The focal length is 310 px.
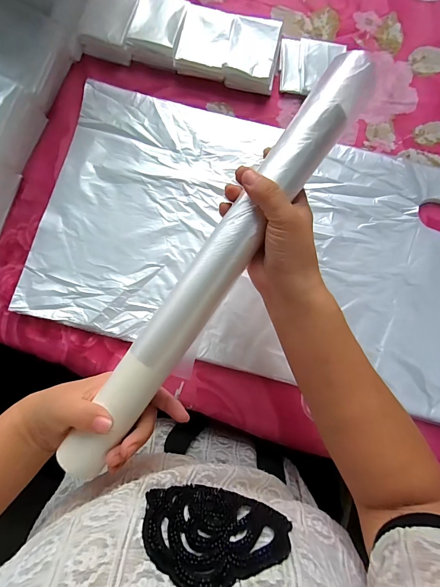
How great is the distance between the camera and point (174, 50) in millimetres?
398

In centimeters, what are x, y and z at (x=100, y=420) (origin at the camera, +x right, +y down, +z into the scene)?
(-8.9, 9.5, 23.2)

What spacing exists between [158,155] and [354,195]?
0.834 feet

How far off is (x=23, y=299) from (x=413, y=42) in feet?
2.03

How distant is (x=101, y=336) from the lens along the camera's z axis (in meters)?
0.37

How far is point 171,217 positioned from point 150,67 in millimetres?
220

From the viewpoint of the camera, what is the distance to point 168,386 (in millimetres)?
365

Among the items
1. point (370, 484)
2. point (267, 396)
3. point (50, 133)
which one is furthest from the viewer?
point (50, 133)

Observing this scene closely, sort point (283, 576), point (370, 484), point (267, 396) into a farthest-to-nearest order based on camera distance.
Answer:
point (267, 396), point (370, 484), point (283, 576)

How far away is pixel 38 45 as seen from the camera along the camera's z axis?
35.9 centimetres

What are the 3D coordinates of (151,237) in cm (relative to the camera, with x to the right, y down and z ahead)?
(-8.4, -6.9, 38.3)

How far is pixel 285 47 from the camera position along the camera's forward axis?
1.392 ft

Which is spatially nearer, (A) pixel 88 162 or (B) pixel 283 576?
(B) pixel 283 576

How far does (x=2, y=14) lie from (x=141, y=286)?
348 millimetres

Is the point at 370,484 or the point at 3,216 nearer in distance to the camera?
the point at 370,484

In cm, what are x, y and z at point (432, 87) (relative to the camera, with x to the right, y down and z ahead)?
(28.8, -27.9, 42.2)

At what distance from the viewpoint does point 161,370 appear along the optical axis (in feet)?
0.83

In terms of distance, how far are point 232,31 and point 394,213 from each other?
12.37 inches

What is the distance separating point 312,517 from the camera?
0.28 metres

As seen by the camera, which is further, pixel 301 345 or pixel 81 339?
pixel 81 339

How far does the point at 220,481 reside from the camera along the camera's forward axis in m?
0.29

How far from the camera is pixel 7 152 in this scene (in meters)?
0.37

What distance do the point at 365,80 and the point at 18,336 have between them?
0.44 meters
